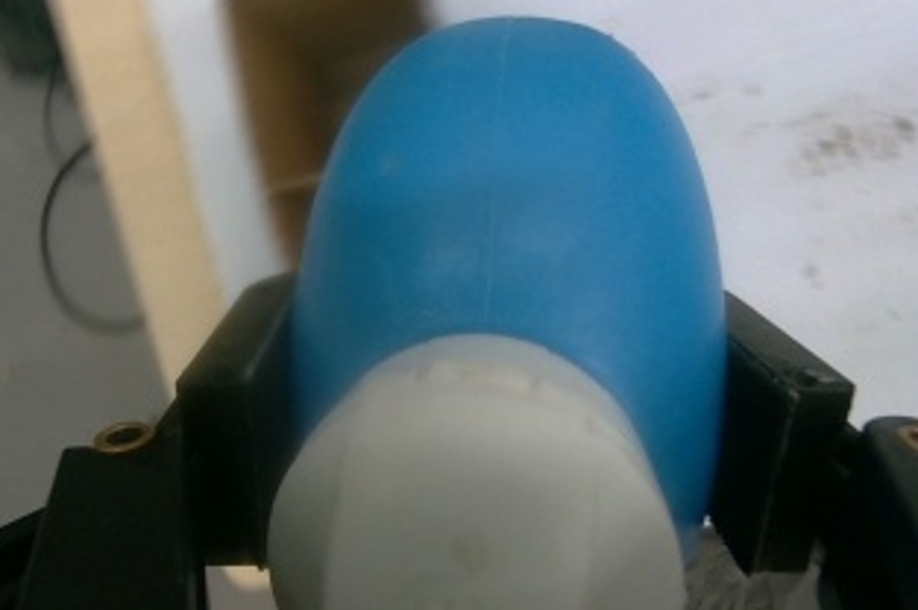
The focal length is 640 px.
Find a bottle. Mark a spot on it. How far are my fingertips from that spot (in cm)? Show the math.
Where the fingertips would meet: at (471, 338), depth ≈ 11.4 cm
Bottle: at (508, 332), depth ≈ 6.8 cm
Ahead = object depth - fingertip depth = 6.8 - 11.4 = -4.6 cm
Right of the fingertips ≈ 0.0 cm
Down from the fingertips ≈ -0.4 cm
Straight-line distance = √(ahead² + right² + down²) = √((-4.6)² + 0.0² + (-0.4)²) = 4.6 cm
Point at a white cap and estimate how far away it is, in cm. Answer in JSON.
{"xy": [470, 523], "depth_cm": 5.4}
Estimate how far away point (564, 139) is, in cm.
7.6
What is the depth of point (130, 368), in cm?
126.3
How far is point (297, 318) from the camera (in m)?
0.083
